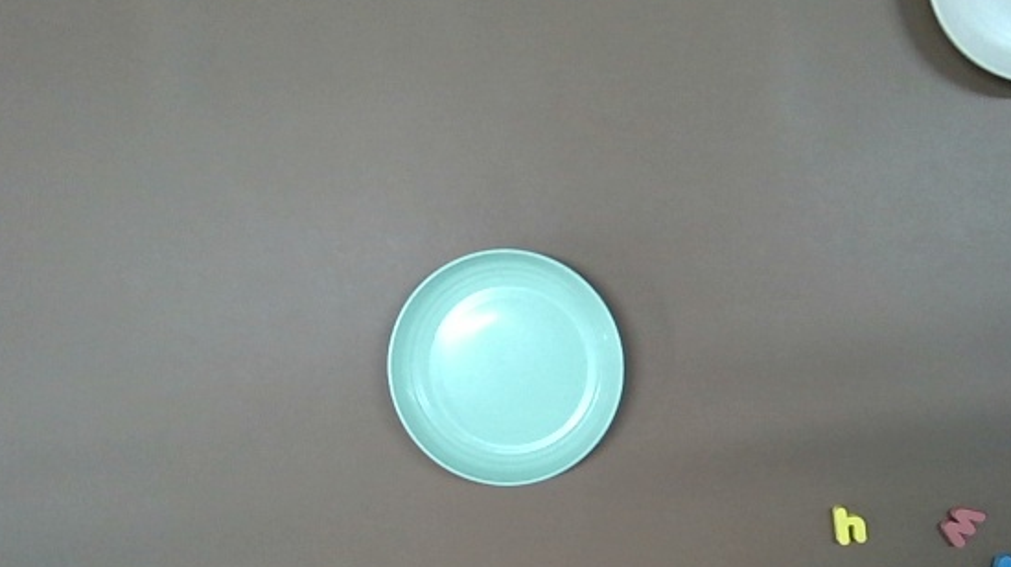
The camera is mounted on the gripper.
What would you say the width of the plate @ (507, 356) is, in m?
0.199 metres

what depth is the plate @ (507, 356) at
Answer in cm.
62.0 centimetres

